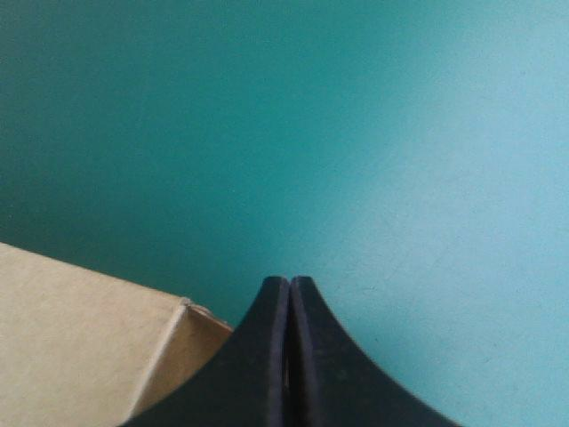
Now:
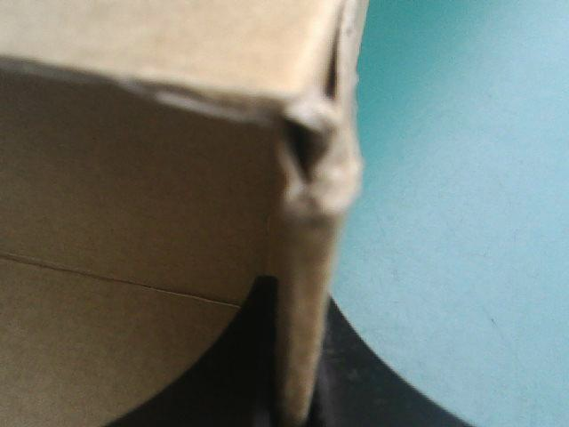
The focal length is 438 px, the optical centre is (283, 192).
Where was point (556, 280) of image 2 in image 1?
[426, 308]
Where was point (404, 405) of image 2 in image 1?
on the gripper
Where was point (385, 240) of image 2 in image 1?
hidden
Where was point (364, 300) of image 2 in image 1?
hidden
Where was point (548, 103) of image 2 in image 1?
[430, 154]
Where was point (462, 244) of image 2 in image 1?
[357, 286]
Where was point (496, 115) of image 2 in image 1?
[387, 171]
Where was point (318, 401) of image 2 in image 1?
on the gripper
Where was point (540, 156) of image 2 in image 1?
[420, 204]
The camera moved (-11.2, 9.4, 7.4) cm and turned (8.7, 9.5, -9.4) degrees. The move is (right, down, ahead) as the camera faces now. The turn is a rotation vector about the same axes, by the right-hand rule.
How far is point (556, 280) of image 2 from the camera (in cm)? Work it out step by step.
Match in image 1: (426, 308)
Lens distortion: small
With the camera's turn undone = (426, 308) rotated by (-8.7, -9.5, 9.4) degrees = (329, 394)
Parallax in x = 329 - 556 = -227 px
Pixels from centre = 329 - 283 = 46 px
Depth = (focal length · move right - pixels from centre · move ahead) / parallax = (438 · (-11.2) - 46 · 7.4) / (-227) = (-4905.6 - 340.4) / (-227) = -5246 / (-227) = 23.1 cm
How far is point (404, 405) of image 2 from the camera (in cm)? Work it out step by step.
Match in image 1: it moves with the camera, so can't triangulate
Estimated depth ≈ 6.5 cm
